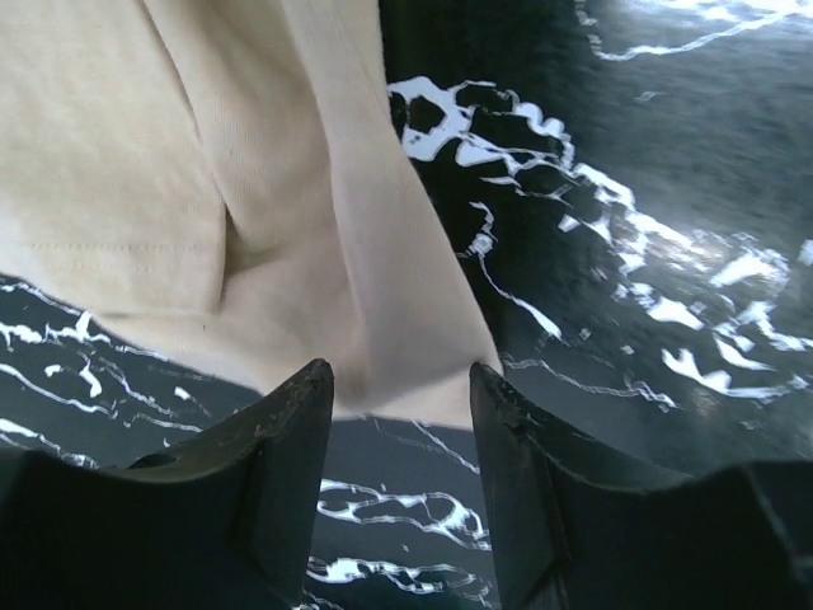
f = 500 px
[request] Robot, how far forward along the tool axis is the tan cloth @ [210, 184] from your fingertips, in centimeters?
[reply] Close to 4.1 centimeters.
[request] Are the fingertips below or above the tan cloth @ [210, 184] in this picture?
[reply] In the picture, the fingertips are below the tan cloth @ [210, 184].
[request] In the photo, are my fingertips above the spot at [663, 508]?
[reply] Yes.
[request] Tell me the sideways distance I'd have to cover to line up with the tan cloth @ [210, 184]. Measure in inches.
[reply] Just about 2.3 inches left.
